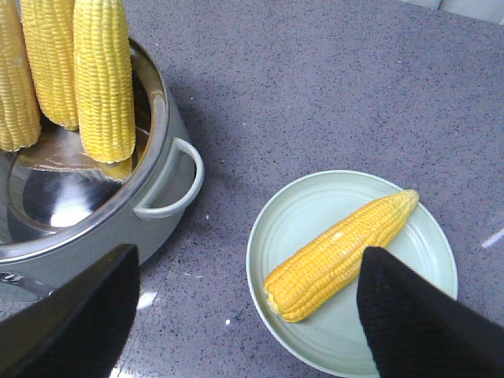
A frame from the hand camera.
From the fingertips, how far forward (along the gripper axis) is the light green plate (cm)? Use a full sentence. Projected onto the approach axis, the distance from the fingertips to the light green plate comes to 17.9 cm.
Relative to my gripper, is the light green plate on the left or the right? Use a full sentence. To center on the light green plate, the arm must translate right.
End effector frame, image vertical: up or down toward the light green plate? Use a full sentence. In this camera frame, the fingers aim at the light green plate once they move down.
